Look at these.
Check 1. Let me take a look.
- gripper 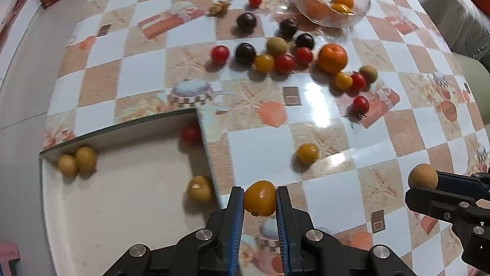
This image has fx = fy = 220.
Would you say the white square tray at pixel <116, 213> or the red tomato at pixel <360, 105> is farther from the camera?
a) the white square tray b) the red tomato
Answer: b
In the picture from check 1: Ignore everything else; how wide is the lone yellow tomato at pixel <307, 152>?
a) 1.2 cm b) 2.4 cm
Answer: b
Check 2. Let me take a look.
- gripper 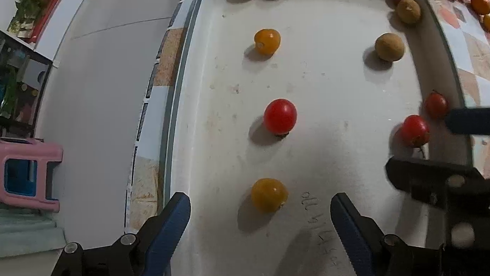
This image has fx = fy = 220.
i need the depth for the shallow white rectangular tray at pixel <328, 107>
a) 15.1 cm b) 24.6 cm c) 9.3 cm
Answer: a
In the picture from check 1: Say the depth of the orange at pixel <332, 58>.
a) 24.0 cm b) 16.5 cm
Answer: a
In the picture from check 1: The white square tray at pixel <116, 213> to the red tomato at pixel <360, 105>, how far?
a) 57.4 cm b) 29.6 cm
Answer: b
